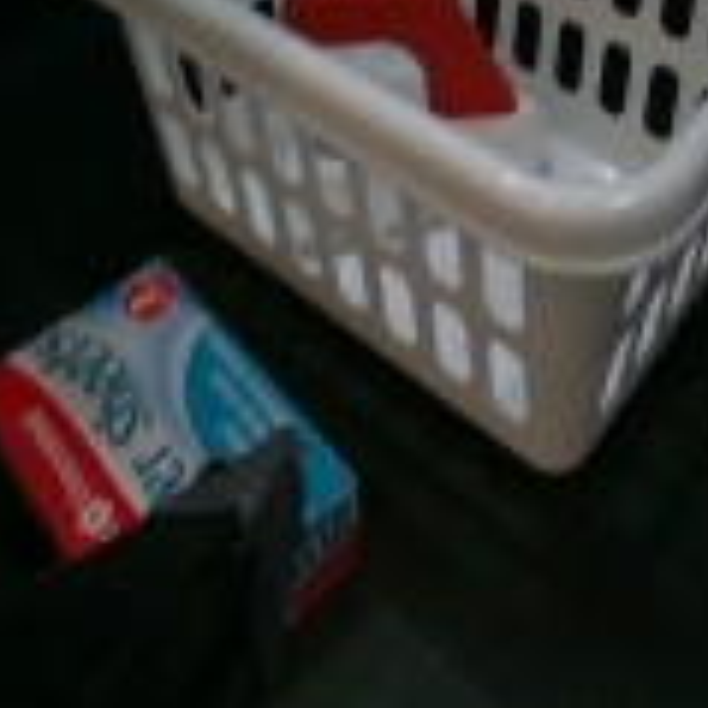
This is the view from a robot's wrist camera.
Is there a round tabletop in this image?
No

How far away from the viewer does the point at [80, 121] sit?
~539 mm

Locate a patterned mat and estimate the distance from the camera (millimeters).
There isn't a patterned mat in this view.

Tell me how far into the scene the white basket at [478, 98] sits, measured from the camera.
~455 mm

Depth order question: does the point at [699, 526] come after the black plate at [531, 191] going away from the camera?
This image doesn't seem to have a black plate in it.

distance from the point at [693, 401] to the point at [645, 443]?
~28 mm

